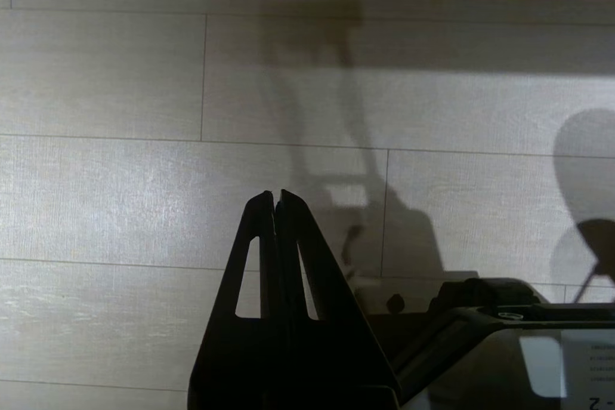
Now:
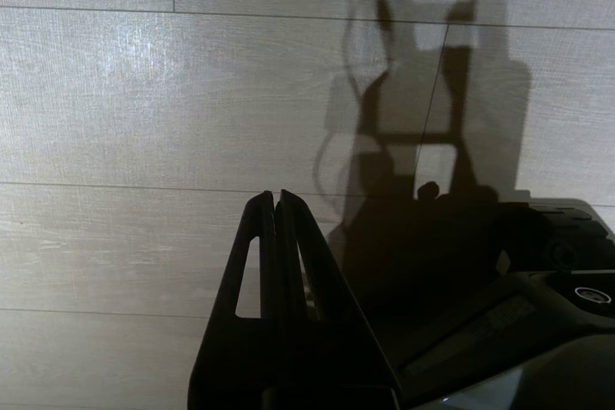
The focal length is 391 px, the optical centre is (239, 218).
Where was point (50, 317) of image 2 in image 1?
[68, 390]
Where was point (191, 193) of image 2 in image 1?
[205, 271]
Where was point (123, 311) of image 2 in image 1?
[136, 384]
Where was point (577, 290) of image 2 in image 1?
[500, 313]
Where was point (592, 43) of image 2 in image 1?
[489, 162]
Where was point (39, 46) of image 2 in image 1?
[105, 162]
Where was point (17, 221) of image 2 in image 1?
[60, 294]
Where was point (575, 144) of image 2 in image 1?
[502, 233]
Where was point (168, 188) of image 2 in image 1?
[187, 267]
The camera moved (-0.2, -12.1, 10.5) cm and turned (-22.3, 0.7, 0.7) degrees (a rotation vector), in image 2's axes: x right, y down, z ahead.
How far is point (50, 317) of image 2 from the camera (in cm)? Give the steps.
Match in image 1: (68, 390)
Lens distortion: small
With the camera's turn undone = (68, 390) rotated by (22.3, -0.7, -0.7) degrees = (78, 230)
Parallax in y = 230 - 317 = -87 px
Pixels from centre = 230 - 218 = 12 px
Depth = (focal length * move down - pixels from centre * move ahead) / parallax = (391 * (-12.1) - 12 * 10.5) / (-87) = (-4731.1 - 126) / (-87) = -4857.1 / (-87) = 55.8 cm
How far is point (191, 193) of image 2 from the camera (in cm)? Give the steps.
Match in image 1: (205, 271)
Lens distortion: small
With the camera's turn undone = (205, 271) rotated by (22.3, -0.7, -0.7) degrees = (199, 117)
Parallax in y = 117 - 193 = -76 px
Pixels from centre = 117 - 218 = -101 px
Depth = (focal length * move down - pixels from centre * move ahead) / parallax = (391 * (-12.1) - (-101) * 10.5) / (-76) = (-4731.1 - (-1060.5)) / (-76) = -3670.6 / (-76) = 48.3 cm
